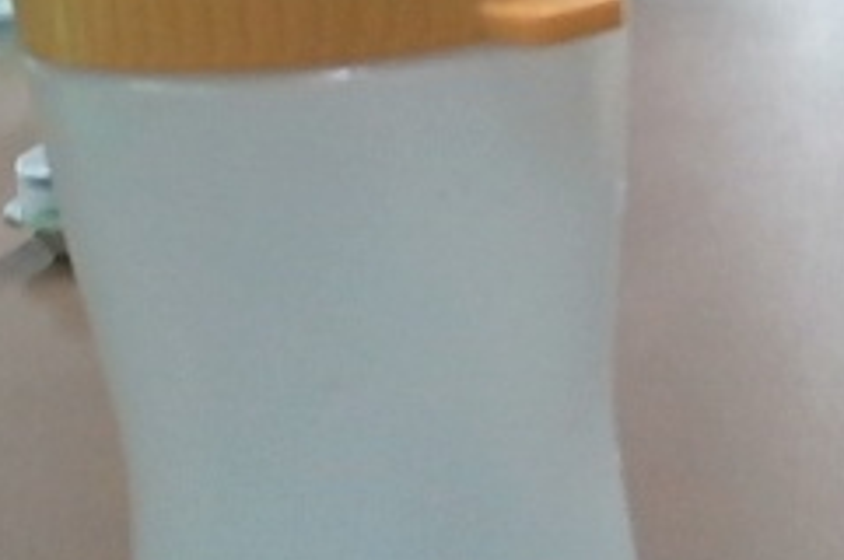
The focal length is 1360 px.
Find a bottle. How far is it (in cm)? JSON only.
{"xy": [358, 446], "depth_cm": 10.5}
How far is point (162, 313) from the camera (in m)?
0.106
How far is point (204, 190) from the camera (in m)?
0.099
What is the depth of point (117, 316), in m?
0.110
